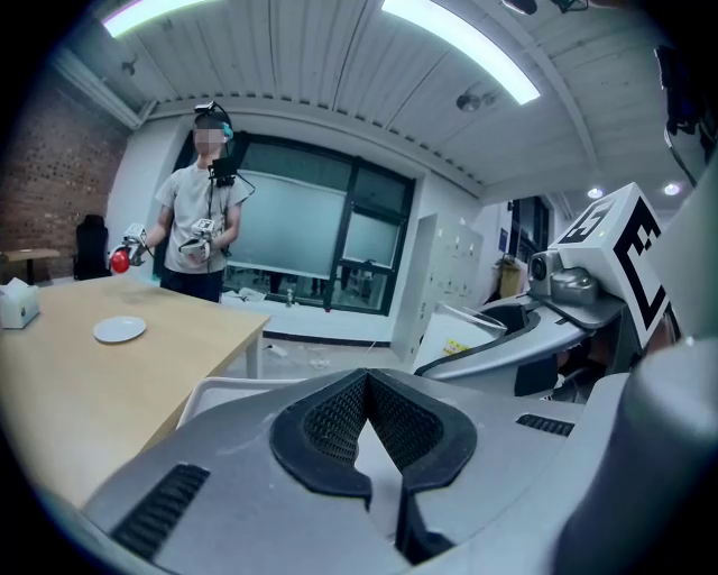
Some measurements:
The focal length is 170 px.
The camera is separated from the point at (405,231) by 243.8 cm.
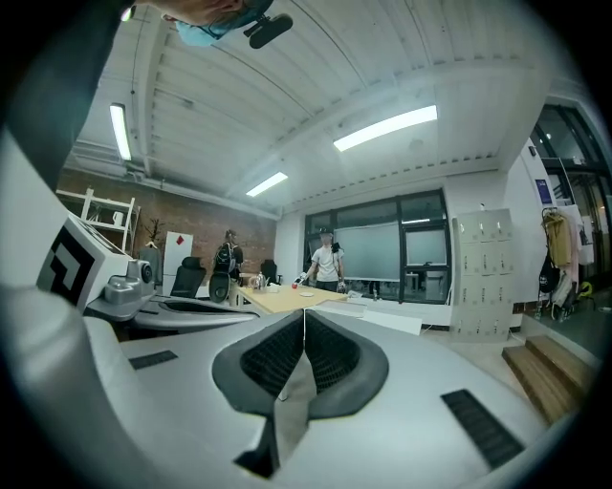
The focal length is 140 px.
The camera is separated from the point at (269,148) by 206.1 cm.
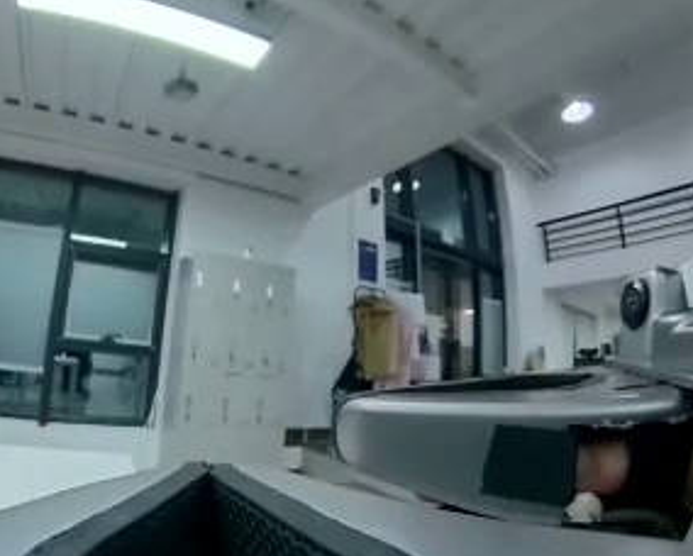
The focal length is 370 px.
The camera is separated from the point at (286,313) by 293.8 cm.
